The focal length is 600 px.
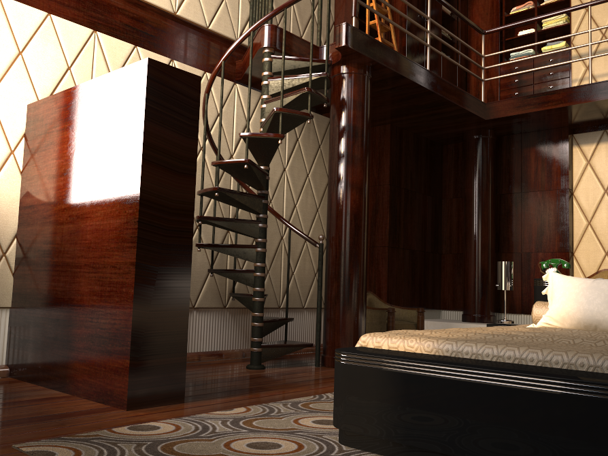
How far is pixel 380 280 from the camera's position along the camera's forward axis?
5.87 metres

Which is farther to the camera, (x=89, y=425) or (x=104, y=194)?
(x=104, y=194)

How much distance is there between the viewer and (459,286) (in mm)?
6456

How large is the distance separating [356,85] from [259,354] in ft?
6.71

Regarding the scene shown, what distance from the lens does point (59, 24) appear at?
3.68m

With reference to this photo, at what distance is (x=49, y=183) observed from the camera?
3222 mm

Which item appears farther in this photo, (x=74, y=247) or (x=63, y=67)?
(x=63, y=67)

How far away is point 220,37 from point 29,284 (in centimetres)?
245

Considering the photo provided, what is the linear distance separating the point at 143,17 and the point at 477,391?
358 centimetres

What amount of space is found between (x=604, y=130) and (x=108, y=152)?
4791 millimetres

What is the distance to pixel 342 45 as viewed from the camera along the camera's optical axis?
413 centimetres

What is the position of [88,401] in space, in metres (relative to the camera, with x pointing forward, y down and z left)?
(2.72, 0.79, 0.97)

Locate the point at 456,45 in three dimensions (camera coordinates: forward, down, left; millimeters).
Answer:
(6756, -2038, -1696)

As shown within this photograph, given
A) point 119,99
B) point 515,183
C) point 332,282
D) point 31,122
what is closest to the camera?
point 119,99

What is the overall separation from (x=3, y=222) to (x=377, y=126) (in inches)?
148

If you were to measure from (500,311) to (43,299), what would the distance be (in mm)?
4512

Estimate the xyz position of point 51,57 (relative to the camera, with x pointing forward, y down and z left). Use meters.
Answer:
(3.63, -1.03, 1.52)

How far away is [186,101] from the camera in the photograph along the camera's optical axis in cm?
286

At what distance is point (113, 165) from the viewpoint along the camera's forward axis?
2.81 m

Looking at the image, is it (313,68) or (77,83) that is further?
(313,68)

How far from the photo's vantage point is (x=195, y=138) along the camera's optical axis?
289cm

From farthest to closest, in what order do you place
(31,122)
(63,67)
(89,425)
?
(63,67), (31,122), (89,425)

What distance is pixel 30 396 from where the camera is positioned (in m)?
2.79
